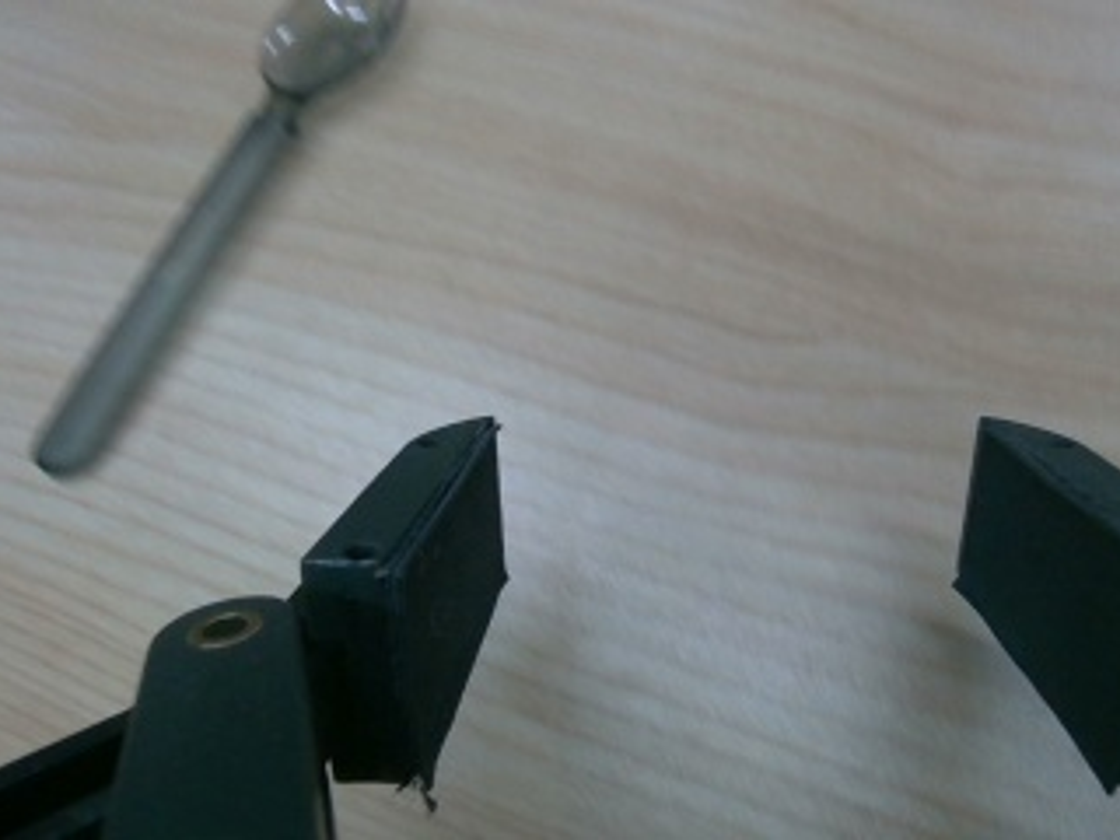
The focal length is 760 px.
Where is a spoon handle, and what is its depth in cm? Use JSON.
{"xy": [103, 390], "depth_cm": 13.9}
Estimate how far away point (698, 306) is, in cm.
14.2
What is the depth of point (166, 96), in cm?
17.8
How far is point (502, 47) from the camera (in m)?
0.180
